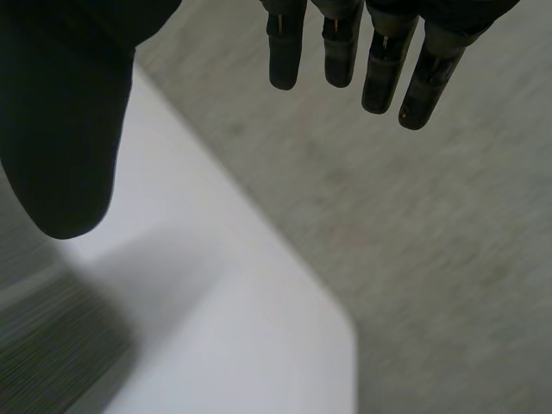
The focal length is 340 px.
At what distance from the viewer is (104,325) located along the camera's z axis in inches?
11.93

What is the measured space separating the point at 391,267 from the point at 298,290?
7.19 inches

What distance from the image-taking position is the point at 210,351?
0.362m

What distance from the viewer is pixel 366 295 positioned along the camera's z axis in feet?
2.167

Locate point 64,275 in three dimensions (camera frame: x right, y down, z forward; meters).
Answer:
(-0.189, 0.065, 0.305)

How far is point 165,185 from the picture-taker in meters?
0.496

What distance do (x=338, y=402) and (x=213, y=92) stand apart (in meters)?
0.549

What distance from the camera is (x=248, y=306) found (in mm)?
462

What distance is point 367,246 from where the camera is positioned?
635 millimetres

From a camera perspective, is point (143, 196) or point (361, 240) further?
point (361, 240)

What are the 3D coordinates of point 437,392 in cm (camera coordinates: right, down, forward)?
(33.3, 38.1, 67.9)

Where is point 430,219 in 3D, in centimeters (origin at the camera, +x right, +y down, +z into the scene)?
(27.8, 2.7, 59.7)

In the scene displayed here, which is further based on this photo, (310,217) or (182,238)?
(310,217)

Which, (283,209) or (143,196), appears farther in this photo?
(283,209)

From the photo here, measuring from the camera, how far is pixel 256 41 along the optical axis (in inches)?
23.18

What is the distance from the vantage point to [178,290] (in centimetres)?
38.6

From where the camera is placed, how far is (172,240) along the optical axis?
437mm

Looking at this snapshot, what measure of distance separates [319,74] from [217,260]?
1.162 feet

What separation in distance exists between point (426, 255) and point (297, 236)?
0.239 meters

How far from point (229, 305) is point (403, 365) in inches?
17.69

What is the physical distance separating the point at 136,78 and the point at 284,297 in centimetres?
47.1
